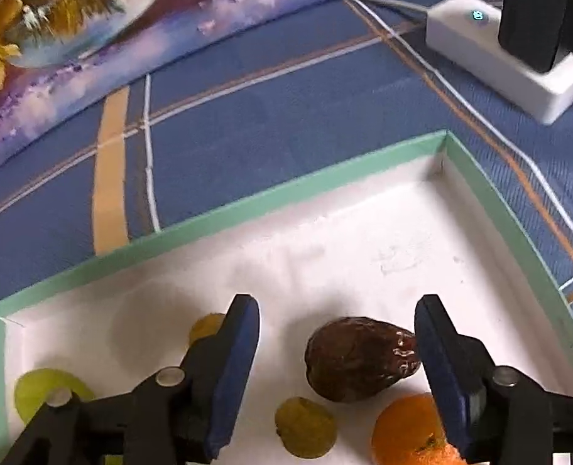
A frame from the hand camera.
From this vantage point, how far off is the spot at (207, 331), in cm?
16.1cm
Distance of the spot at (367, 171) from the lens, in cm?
17.9cm
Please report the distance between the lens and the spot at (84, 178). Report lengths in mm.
259mm
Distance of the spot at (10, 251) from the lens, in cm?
24.8cm
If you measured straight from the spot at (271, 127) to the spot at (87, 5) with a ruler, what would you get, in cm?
20.3cm
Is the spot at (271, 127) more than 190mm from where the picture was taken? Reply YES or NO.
YES
